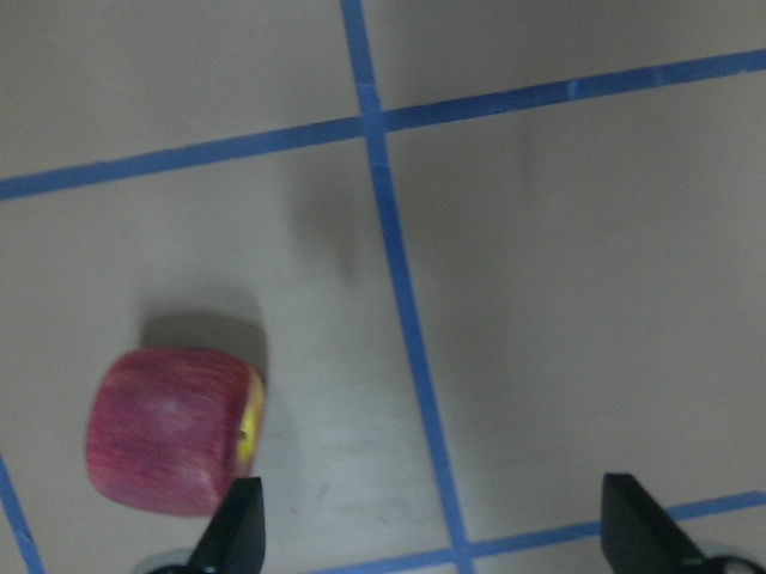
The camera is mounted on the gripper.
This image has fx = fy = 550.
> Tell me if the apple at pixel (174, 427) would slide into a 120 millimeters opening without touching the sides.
Yes
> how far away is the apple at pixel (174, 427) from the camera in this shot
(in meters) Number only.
0.24
